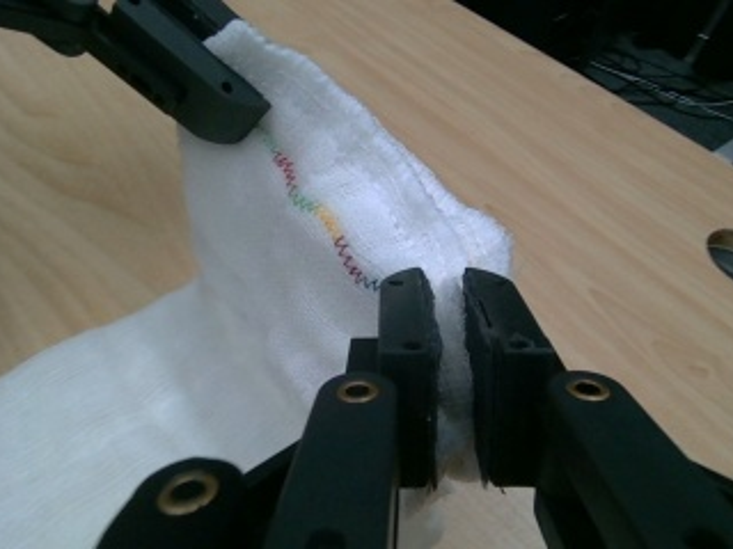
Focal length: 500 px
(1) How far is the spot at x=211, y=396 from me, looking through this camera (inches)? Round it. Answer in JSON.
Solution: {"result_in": 8}
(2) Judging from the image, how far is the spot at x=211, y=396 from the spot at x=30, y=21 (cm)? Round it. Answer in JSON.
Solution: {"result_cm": 13}
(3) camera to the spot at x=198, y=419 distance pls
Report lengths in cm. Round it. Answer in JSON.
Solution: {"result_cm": 20}
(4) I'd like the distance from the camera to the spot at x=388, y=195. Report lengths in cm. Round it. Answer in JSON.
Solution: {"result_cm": 11}
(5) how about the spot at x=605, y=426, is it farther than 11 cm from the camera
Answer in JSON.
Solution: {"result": false}
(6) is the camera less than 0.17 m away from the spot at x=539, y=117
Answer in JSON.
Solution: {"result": false}
